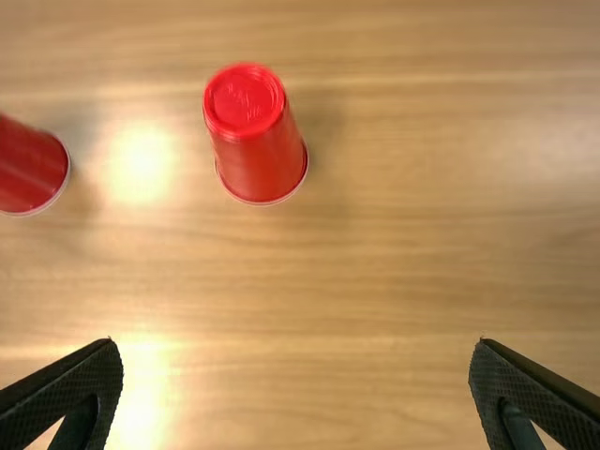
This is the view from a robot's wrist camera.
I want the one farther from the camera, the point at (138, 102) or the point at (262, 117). It would be the point at (138, 102).
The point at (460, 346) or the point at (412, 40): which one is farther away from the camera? The point at (412, 40) is farther.
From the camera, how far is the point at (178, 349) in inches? Somewhere near 13.5 inches.
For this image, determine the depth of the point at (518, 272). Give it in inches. About 13.7 inches from the camera.
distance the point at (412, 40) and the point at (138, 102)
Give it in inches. Straight line: 12.5 inches.
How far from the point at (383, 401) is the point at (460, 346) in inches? Looks like 3.5 inches.
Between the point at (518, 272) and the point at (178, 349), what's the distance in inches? About 13.2 inches apart.
